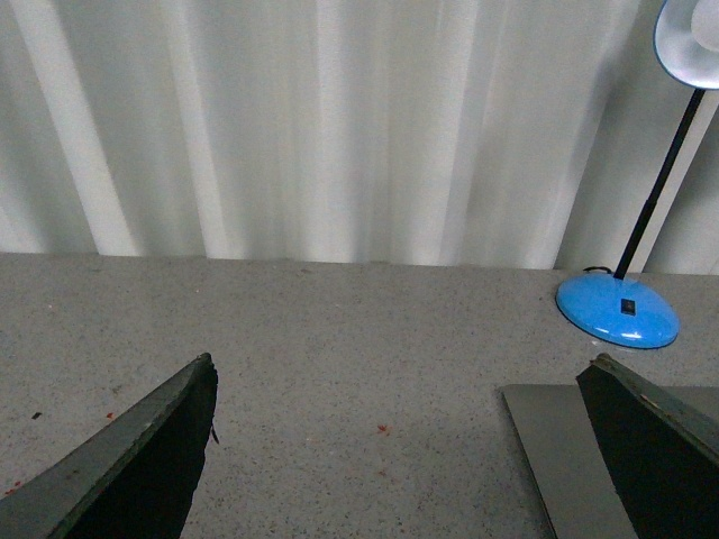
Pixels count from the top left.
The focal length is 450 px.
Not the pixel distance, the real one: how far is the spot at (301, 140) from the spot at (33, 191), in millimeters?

~369 mm.

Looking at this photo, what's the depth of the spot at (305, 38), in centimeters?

~47.4 cm.

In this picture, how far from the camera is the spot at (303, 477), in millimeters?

~345 mm.

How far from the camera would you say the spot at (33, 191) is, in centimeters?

~58.8 cm.

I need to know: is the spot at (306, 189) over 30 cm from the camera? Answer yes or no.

Yes.

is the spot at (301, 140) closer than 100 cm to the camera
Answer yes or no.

Yes.

